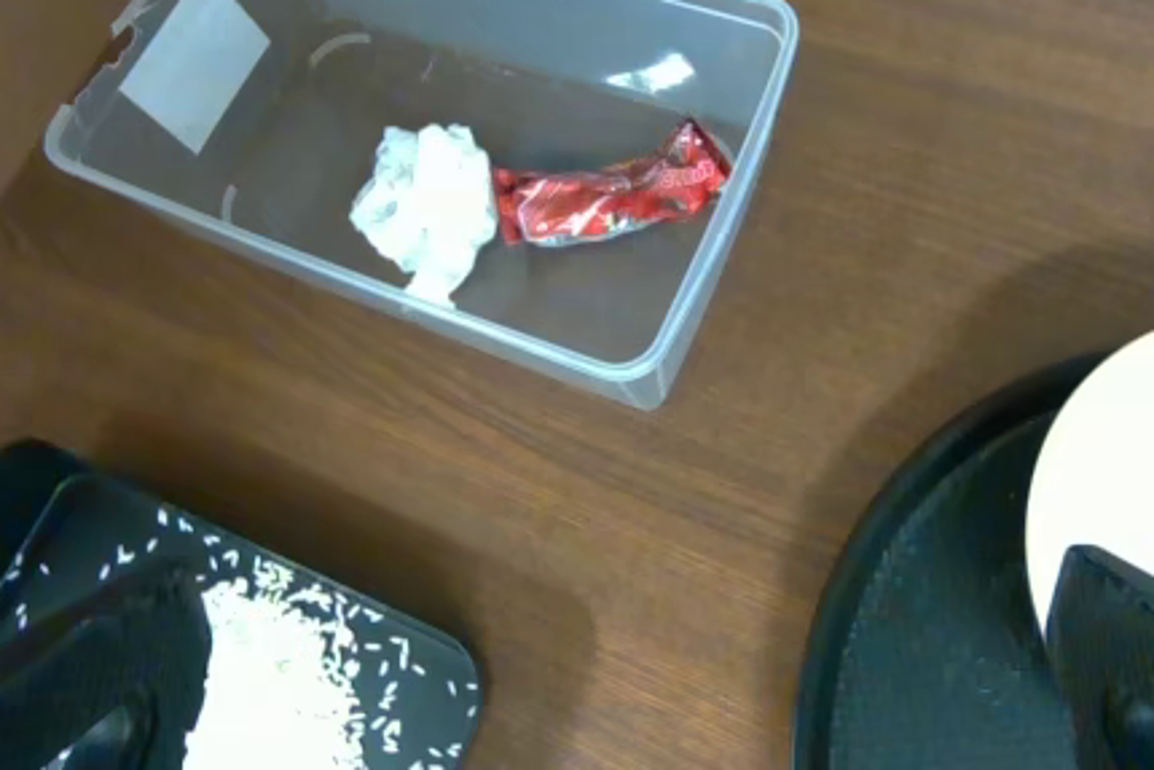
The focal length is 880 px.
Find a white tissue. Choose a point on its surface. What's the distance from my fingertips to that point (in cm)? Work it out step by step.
Where the fingertips would meet: at (626, 597), depth ≈ 9.5 cm
White tissue: at (422, 215), depth ≈ 43.2 cm
Forward = object depth − fingertip depth = 43.2 − 9.5 = 33.7 cm
Right of the fingertips ≈ -10.5 cm
Down from the fingertips ≈ -7.0 cm
Straight-line distance = √(forward² + right² + down²) = √(33.7² + (-10.5)² + (-7.0)²) = 36.0 cm
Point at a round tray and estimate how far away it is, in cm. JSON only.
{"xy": [929, 693], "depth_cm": 35.3}
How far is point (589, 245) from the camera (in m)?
0.451
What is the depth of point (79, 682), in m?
0.074
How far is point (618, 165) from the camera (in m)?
0.448
